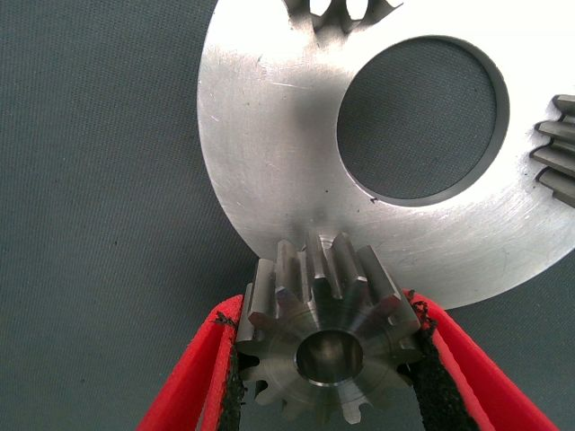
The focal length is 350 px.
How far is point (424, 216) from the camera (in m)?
0.114
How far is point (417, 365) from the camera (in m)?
0.079
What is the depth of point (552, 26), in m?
0.091
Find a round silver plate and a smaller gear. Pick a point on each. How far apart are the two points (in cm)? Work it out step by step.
Round silver plate: at (269, 162), depth ≈ 11.0 cm
Smaller gear: at (324, 352), depth ≈ 8.1 cm
Offset across the image ≈ 5.1 cm
Depth offset = 11.0 - 8.1 = 2.9 cm
Total distance = √(offset across the image² + depth offset²) = √(5.1² + 2.9²) = 5.9 cm
